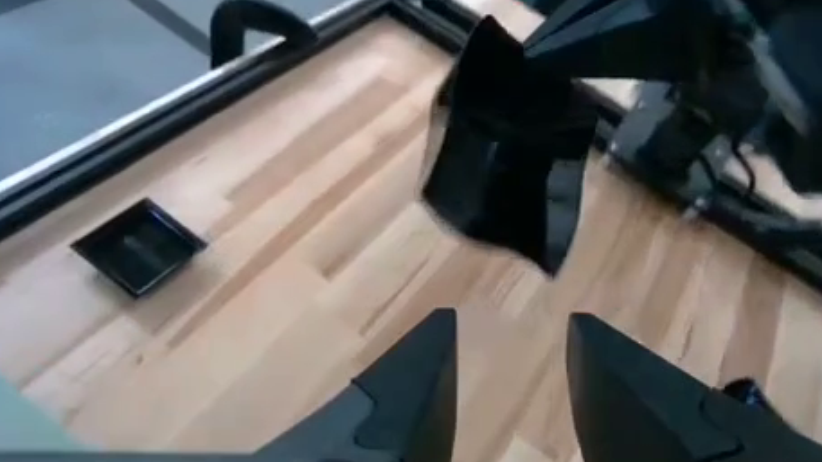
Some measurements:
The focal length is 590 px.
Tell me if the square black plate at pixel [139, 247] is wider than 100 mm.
no

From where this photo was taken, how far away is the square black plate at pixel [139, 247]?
Approximately 410 mm.

